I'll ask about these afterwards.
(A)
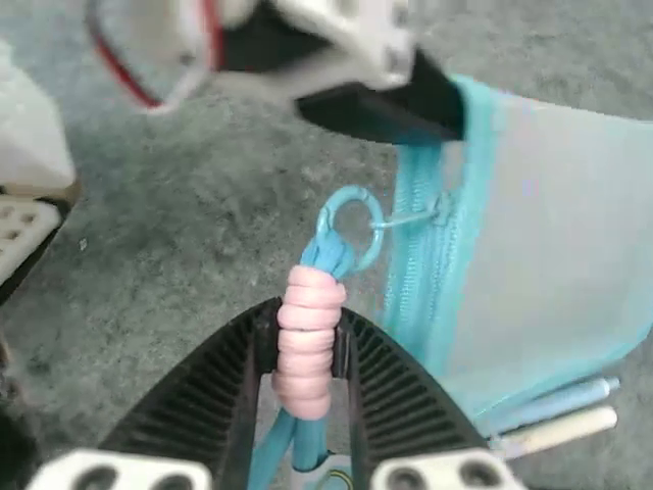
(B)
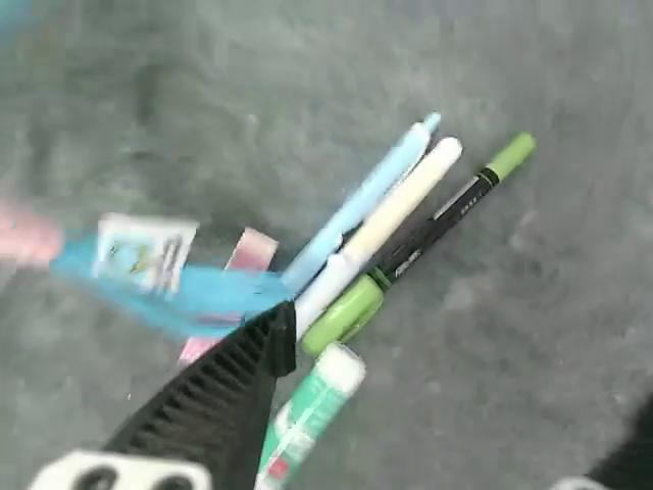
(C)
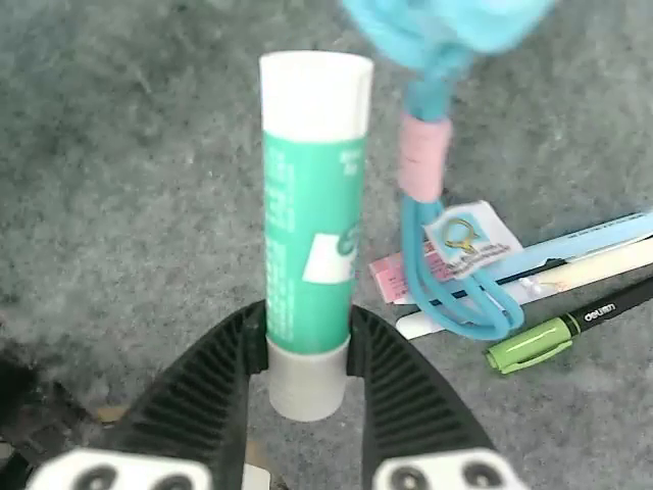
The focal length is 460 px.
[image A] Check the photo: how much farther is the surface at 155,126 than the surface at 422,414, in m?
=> About 0.142m
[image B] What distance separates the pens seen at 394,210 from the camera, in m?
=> About 0.208m
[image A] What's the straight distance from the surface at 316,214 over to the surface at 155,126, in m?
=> About 0.092m
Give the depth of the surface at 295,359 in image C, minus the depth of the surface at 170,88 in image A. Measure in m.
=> -0.118m
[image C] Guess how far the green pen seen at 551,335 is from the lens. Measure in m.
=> About 0.227m
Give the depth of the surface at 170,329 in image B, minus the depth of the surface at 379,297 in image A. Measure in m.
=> -0.048m
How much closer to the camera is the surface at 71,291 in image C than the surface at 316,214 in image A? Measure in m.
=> 0.037m
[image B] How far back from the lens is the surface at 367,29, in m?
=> About 0.214m
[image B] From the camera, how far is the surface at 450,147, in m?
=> About 0.210m
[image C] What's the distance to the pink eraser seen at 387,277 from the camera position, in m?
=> About 0.218m
